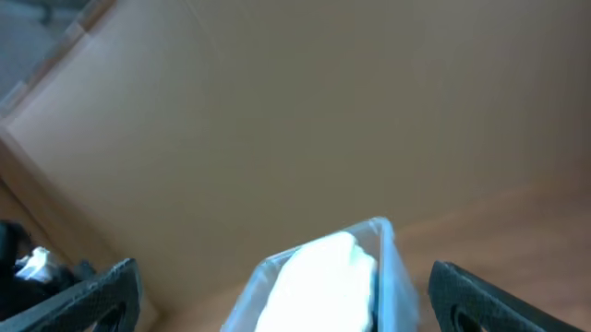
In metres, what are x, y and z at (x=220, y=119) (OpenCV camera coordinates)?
(-0.167, -0.104, 0.688)

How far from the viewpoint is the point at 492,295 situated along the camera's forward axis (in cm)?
6.9

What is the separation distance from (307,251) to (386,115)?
29.9 centimetres

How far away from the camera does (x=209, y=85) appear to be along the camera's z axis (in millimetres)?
663

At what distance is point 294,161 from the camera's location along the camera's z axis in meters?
0.678

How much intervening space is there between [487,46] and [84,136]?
0.970 meters

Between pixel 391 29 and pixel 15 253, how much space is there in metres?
0.679

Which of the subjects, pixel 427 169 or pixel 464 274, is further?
pixel 427 169

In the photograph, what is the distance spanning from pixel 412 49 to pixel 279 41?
0.247m

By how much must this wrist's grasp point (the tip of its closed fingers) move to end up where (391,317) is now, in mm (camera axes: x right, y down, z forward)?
(104, 126, 218)

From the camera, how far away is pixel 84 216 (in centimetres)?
96.2

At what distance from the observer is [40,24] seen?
2454mm

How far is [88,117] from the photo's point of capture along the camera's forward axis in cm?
79.8

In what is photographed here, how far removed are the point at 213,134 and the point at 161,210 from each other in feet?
1.043

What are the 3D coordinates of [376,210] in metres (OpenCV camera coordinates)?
(0.187, 0.103, 0.671)

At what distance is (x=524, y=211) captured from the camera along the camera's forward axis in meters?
0.510

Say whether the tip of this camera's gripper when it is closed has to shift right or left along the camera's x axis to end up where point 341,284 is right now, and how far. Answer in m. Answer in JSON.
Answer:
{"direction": "right", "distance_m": 0.065}

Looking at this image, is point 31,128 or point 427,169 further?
point 31,128

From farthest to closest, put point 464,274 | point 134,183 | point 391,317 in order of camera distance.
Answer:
point 134,183 > point 391,317 > point 464,274

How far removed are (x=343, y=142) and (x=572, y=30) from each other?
0.399 metres

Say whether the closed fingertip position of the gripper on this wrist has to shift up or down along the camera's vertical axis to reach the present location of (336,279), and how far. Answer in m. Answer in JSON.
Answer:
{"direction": "down", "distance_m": 0.124}

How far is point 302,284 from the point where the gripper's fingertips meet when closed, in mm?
388

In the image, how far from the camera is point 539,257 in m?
0.420

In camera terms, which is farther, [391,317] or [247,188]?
[247,188]

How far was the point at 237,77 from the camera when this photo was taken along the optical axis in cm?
63.8

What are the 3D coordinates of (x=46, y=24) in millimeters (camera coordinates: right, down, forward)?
(-2061, -1178, 2485)

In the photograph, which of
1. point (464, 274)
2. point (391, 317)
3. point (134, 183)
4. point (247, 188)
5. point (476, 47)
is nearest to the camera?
point (464, 274)
